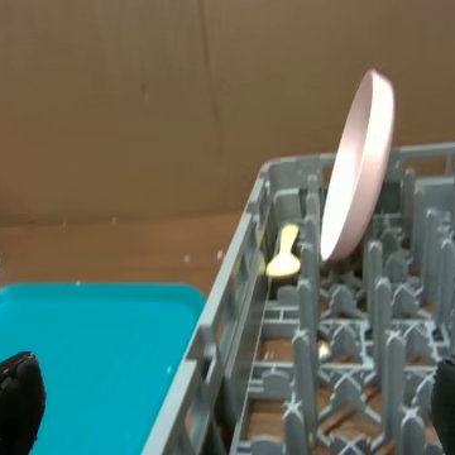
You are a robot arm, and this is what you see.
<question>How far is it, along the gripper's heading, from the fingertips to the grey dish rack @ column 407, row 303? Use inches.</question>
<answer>Roughly 8.9 inches.</answer>
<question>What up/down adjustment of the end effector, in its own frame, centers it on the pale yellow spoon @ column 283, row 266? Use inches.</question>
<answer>Down by 5.1 inches.</answer>
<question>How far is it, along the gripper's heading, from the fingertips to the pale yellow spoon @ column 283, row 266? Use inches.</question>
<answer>Roughly 10.8 inches.</answer>
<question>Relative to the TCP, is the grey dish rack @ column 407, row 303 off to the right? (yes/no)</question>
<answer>Yes.</answer>
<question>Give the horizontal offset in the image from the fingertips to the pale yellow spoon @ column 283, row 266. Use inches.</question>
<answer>Right by 1.7 inches.</answer>
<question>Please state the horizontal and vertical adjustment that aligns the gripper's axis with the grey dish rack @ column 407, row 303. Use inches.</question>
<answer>Right by 5.8 inches; down by 5.5 inches.</answer>
